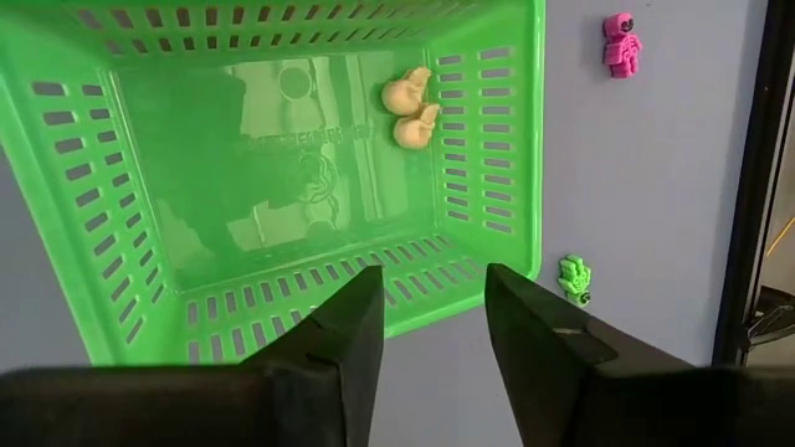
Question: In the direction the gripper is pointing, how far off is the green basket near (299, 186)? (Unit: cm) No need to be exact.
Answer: 7

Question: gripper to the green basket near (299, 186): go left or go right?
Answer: left

